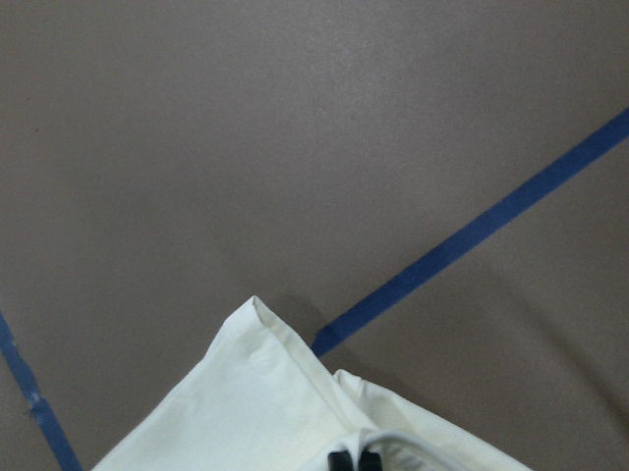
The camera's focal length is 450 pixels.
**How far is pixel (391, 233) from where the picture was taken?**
approx. 8.3 inches

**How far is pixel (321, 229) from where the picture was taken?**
approx. 8.6 inches

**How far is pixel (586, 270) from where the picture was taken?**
approx. 7.6 inches

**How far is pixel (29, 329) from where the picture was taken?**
approx. 9.4 inches

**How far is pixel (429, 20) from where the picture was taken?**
approx. 8.7 inches

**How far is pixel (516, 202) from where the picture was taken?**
approx. 8.0 inches

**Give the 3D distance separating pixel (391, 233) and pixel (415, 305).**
approx. 1.4 inches

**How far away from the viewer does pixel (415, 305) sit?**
approx. 8.0 inches

